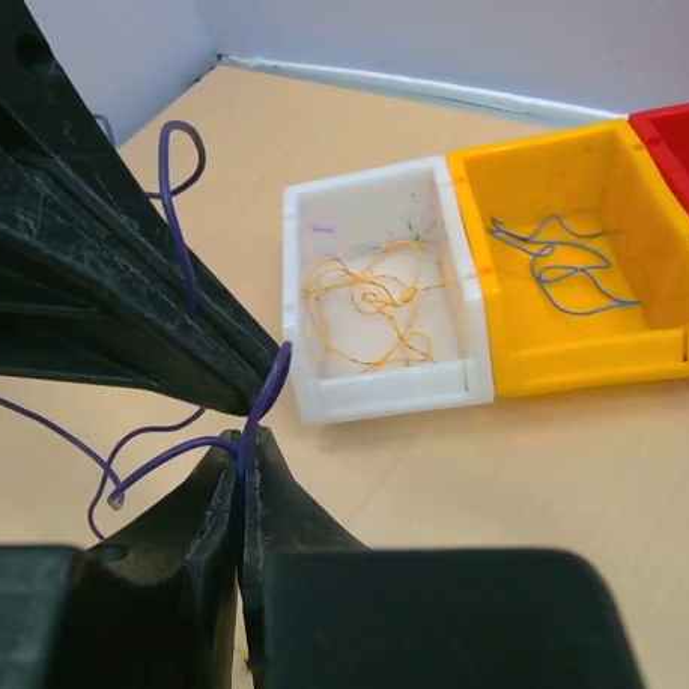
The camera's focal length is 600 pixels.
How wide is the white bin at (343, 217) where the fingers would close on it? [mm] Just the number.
117
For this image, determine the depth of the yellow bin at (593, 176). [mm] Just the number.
419
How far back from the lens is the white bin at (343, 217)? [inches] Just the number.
18.0
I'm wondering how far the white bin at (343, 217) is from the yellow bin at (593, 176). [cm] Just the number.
17.9
